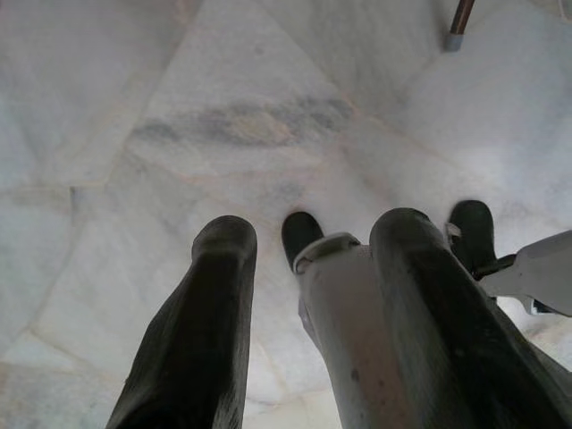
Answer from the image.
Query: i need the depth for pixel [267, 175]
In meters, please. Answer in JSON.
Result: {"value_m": 0.602}
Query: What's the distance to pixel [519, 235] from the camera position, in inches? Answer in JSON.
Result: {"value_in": 23.2}
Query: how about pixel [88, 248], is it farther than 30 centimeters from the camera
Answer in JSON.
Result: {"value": true}
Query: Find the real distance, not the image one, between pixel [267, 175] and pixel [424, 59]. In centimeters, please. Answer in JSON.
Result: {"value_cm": 32.0}
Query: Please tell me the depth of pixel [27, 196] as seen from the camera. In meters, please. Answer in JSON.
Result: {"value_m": 0.625}
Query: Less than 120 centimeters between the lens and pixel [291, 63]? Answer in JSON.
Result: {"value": true}
